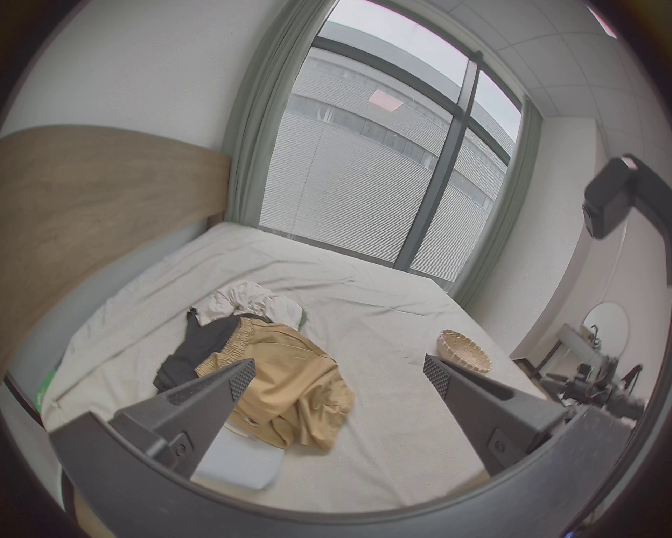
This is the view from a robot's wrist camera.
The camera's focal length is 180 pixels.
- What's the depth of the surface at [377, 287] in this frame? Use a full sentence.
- The range from the camera to the surface at [377, 287] is 109.2 cm.
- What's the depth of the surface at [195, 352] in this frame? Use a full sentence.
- The range from the camera to the surface at [195, 352] is 31.3 cm.
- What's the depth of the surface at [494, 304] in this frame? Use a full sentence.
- The range from the camera to the surface at [494, 304] is 151.6 cm.
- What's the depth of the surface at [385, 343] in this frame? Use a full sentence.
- The range from the camera to the surface at [385, 343] is 64.6 cm.
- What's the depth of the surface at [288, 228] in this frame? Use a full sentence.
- The range from the camera to the surface at [288, 228] is 142.5 cm.
